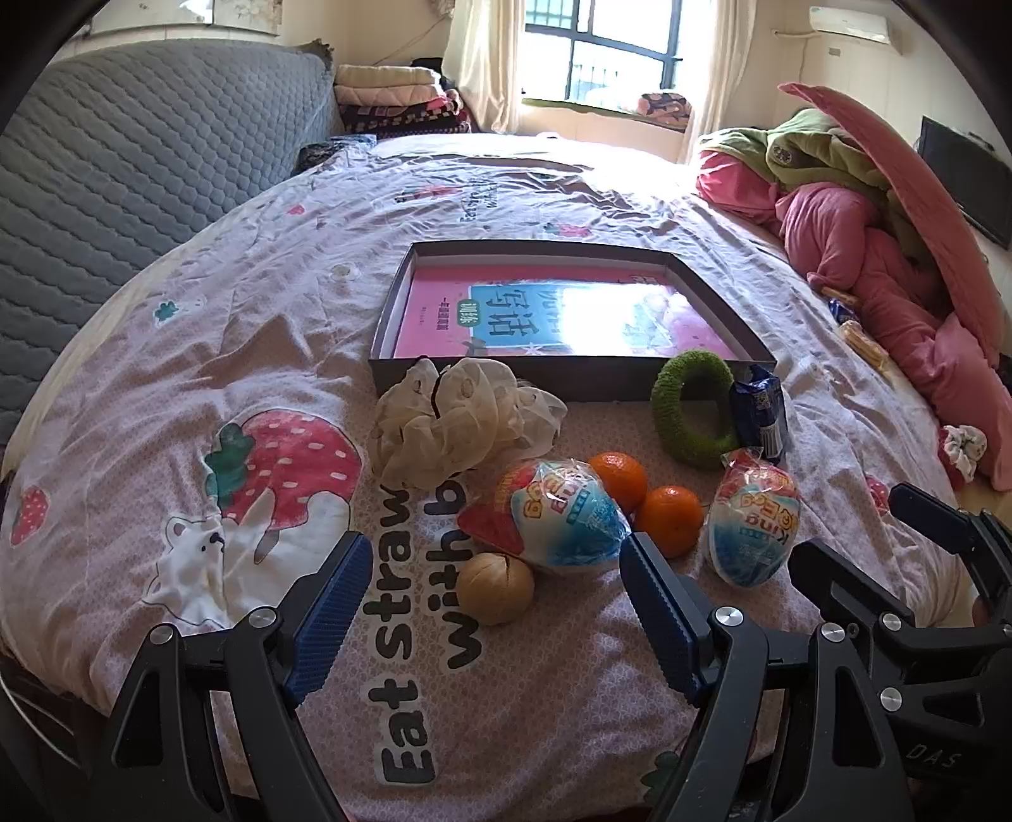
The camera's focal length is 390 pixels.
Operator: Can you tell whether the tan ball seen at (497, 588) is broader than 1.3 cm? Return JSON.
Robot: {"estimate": true}
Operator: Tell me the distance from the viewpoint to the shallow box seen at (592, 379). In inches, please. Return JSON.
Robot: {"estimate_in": 9.7}
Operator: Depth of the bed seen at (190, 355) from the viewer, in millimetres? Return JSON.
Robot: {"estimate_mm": 273}
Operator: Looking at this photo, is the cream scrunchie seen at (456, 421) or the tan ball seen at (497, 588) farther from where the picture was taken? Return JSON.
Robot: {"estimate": "cream scrunchie"}
